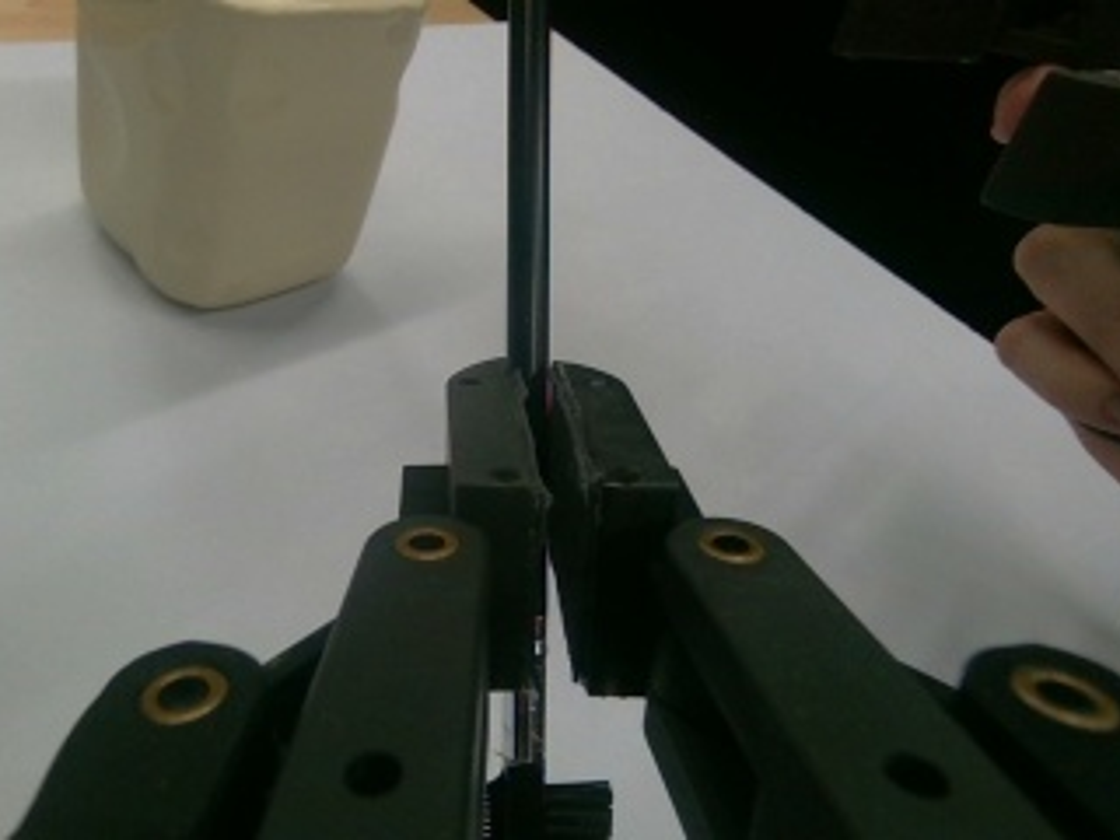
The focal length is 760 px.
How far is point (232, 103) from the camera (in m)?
0.201
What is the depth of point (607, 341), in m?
0.332
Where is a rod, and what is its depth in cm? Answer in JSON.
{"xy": [526, 176], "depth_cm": 9.2}
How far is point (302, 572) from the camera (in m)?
0.212
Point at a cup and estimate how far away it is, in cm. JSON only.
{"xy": [236, 141], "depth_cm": 21.0}
